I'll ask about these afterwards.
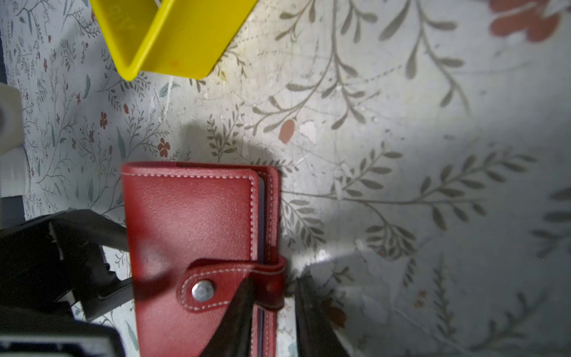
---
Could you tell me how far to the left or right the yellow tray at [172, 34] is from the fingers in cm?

left 4.3

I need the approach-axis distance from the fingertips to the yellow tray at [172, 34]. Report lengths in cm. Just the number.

3.2

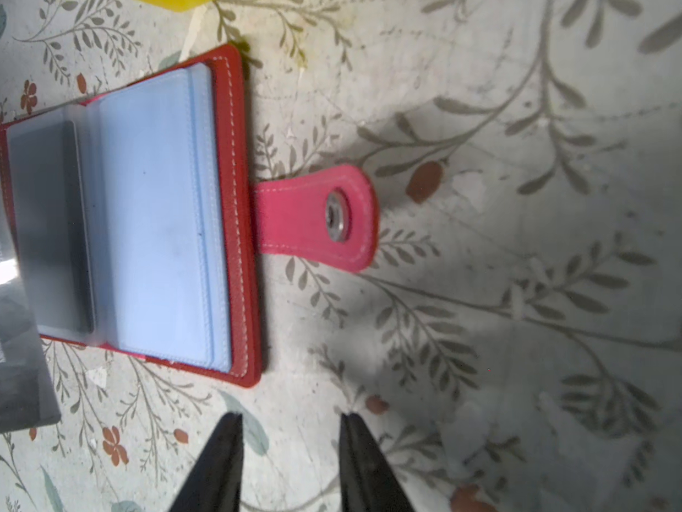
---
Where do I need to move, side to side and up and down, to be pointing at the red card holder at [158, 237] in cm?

left 5.0, up 2.4

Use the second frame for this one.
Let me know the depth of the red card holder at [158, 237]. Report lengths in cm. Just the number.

13.4

